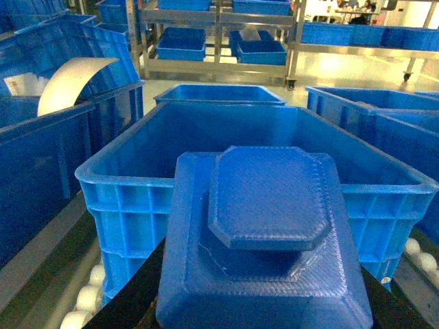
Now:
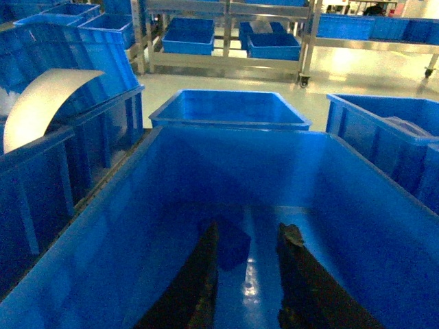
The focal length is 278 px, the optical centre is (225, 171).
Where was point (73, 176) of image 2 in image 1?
[92, 144]
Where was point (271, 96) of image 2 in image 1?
[256, 89]
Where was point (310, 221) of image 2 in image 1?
hidden
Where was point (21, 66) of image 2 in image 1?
[51, 55]
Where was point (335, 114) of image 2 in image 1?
[312, 103]
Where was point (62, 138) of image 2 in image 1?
[86, 109]
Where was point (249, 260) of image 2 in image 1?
hidden
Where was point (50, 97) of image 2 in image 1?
[78, 76]
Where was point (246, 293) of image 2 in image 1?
hidden
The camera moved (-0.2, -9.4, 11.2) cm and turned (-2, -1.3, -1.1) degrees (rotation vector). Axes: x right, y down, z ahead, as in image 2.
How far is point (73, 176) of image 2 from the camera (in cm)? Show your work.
In image 1: (92, 144)
Lens distortion: small
With the camera's turn undone = (92, 144) rotated by (2, 1.3, 1.1) degrees = (100, 132)
Disparity in y = 132 − 176 = -44 px
Pixels from centre = 132 − 171 = -39 px
Depth = (focal length × move down − pixels from centre × move ahead) ÷ disparity = (278 × (-9.4) − (-39) × 11.2) ÷ (-44) = (-2613.2 − (-436.8)) ÷ (-44) = -2176.4 ÷ (-44) = 49.5 cm
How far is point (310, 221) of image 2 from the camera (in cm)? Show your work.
In image 1: hidden, so can't triangulate
Depth ≈ 50.5 cm
